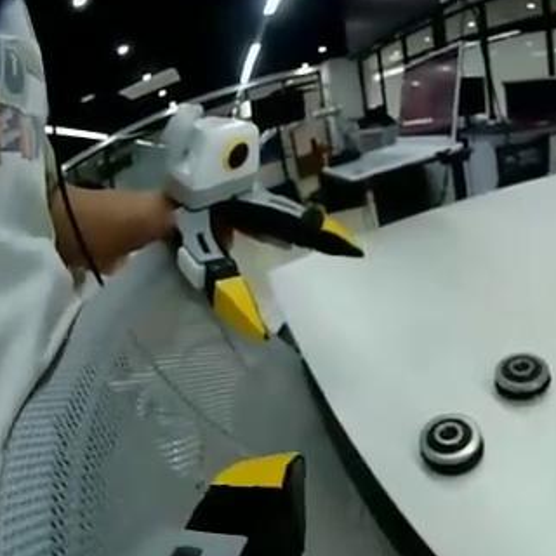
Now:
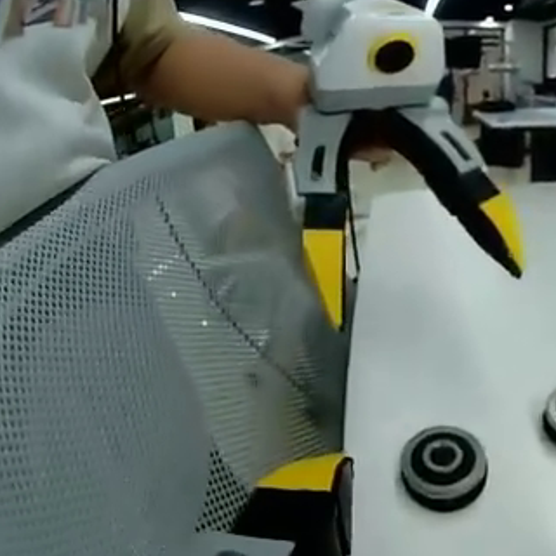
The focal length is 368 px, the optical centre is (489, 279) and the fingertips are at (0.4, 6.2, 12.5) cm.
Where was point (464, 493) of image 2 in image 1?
[472, 454]
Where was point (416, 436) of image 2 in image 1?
[425, 427]
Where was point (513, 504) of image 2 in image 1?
[505, 451]
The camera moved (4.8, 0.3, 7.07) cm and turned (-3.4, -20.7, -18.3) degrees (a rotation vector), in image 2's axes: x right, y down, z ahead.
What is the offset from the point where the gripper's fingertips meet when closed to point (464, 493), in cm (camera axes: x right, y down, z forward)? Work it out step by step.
Match in image 1: (472, 454)
Lens distortion: noticeable, but triangulation still works here
With the camera's turn undone = (472, 454) rotated by (3.4, 20.7, 18.3) degrees = (553, 439)
Disparity in x = 553 - 464 = 89 px
Pixels from centre = 553 - 489 = 64 px
Depth = (focal length * move right - pixels from centre * move ahead) / disparity = (368 * 4.8 - 64 * 7.07) / 89 = (1766.4 - 452.48) / 89 = 1313.92 / 89 = 14.8 cm
Right of the camera ≈ -1.1 cm
Down from the camera ≈ 9.8 cm
Offset = (right, down, depth) - fingertips = (-1.1, 9.8, 14.8) - (0.4, 6.2, 12.5) = (-1.5, 3.6, 2.3) cm
Would closing now pinch that exact spot? no
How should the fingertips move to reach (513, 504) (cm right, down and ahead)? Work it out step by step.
Match in image 1: (505, 451)
Lens distortion: too large to triangulate
Estimated depth ≈ 15.7 cm
Right of the camera ≈ 1.2 cm
Down from the camera ≈ 11.1 cm
Offset = (right, down, depth) - fingertips = (1.2, 11.1, 15.7) - (0.4, 6.2, 12.5) = (0.8, 4.9, 3.2) cm
Would closing now pinch that exact spot? no
